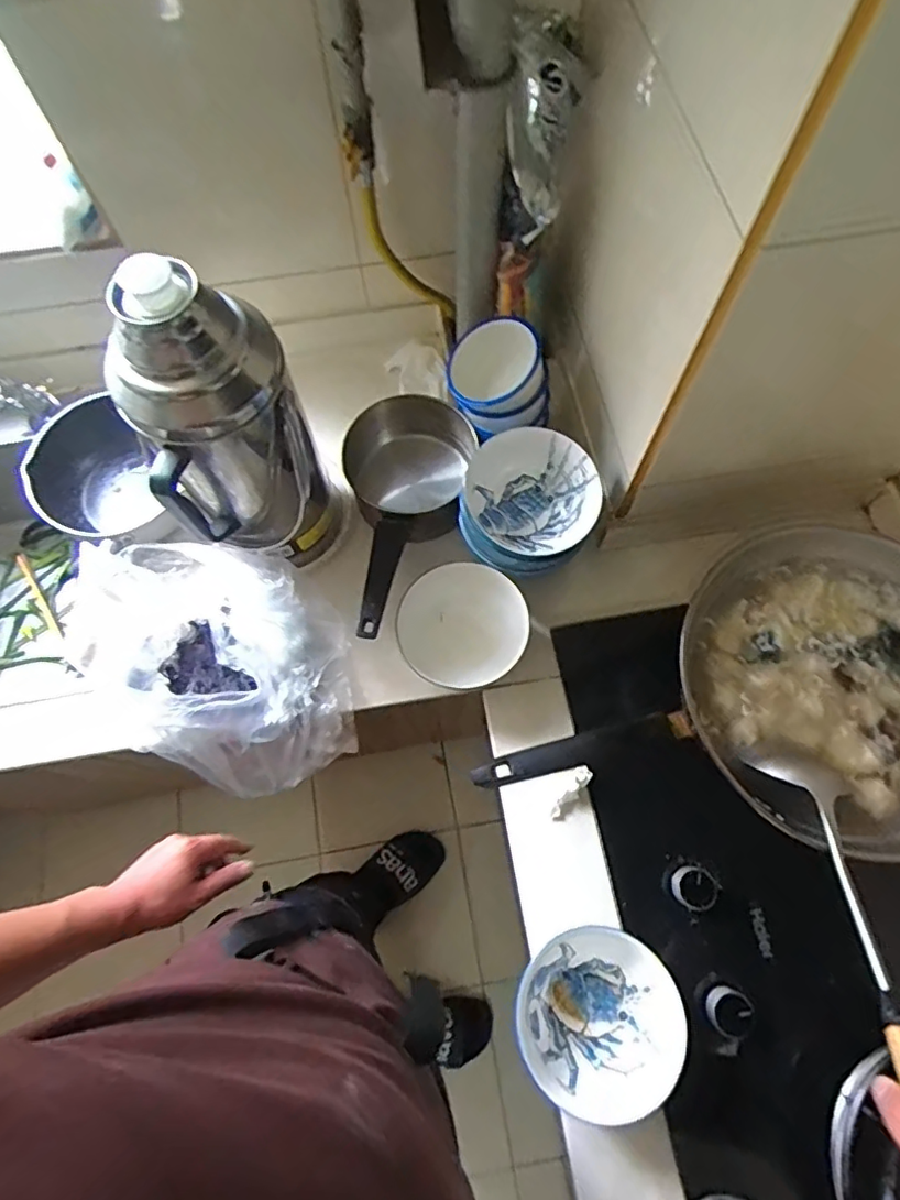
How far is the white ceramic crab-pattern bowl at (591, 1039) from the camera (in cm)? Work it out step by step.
Endpoints: (601, 925), (601, 1127)
Physical size ~ 19.2 cm
Apparent size = 1127 - 925 = 202 px
Focal length ~ 630 px
Distance = focal length * physical size / apparent size = 630 * 19.2 / 202 = 59.9 cm
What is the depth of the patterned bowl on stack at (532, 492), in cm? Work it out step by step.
Endpoints: (461, 495), (603, 494)
Physical size ~ 15.8 cm
Apparent size = sqrt((603 - 461)**2 + (495 - 494)**2) = 142 px
Distance = focal length * physical size / apparent size = 630 * 15.8 / 142 = 70.1 cm
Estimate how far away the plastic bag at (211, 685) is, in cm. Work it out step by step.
Endpoints: (68, 659), (349, 659)
Physical size ~ 30.8 cm
Apparent size = 349 - 68 = 281 px
Distance = focal length * physical size / apparent size = 630 * 30.8 / 281 = 69.1 cm
